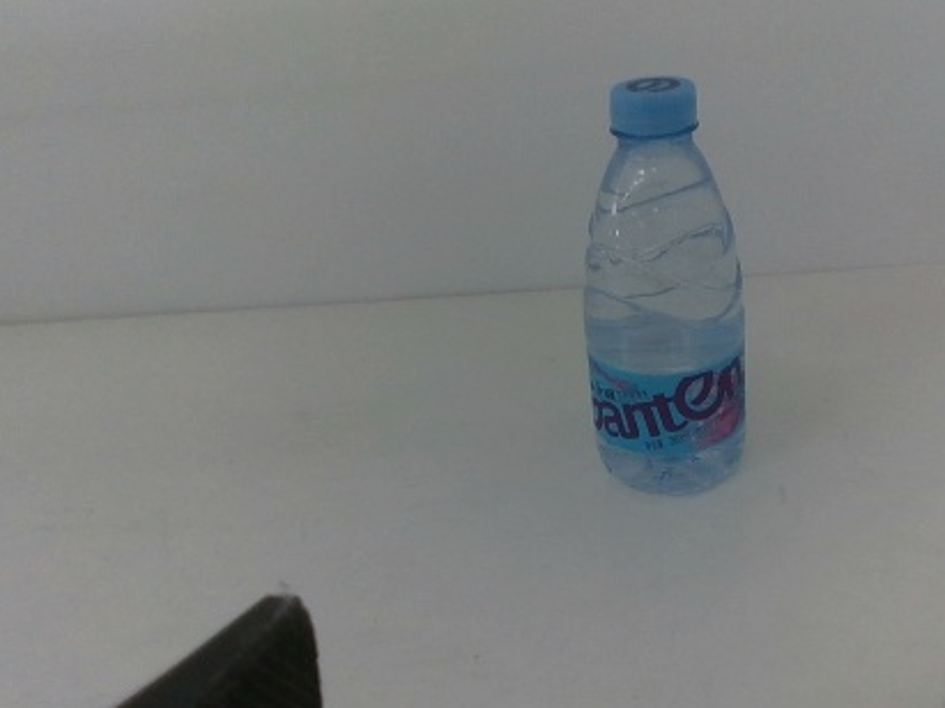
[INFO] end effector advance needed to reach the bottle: 28.2 cm
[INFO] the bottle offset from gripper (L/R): right: 2.4 cm
